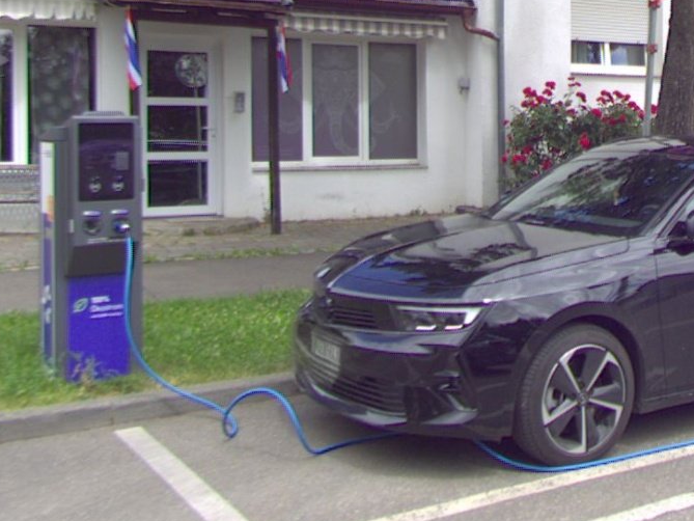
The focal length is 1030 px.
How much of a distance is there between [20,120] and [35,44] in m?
0.85

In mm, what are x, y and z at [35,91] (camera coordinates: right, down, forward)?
(-3424, -1873, 12391)

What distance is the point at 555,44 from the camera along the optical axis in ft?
46.5

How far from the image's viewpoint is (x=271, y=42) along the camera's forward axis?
11.9m

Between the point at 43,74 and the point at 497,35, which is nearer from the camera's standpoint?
the point at 43,74

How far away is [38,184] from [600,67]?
7739 mm

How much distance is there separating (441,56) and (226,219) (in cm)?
374

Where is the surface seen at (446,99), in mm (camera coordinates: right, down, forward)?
(1375, -2133, 14087)

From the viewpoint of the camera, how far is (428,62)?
14.0 metres

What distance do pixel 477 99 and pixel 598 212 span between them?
7756mm

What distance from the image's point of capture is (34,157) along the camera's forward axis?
1251 cm

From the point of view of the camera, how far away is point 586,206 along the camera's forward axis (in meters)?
6.40

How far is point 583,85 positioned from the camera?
14.4 m

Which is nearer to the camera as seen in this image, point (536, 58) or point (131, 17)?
point (131, 17)

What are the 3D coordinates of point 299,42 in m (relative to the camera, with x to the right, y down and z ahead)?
(-0.59, -2.71, 13.45)

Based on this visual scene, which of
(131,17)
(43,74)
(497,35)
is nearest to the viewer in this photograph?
(131,17)

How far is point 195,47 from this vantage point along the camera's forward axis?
506 inches

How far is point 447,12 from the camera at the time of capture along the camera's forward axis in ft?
45.8

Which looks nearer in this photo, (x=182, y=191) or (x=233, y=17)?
(x=233, y=17)

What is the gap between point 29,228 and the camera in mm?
12166

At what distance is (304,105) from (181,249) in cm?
361

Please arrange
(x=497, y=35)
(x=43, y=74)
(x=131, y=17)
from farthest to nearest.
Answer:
(x=497, y=35)
(x=43, y=74)
(x=131, y=17)

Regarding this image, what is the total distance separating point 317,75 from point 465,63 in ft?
6.81
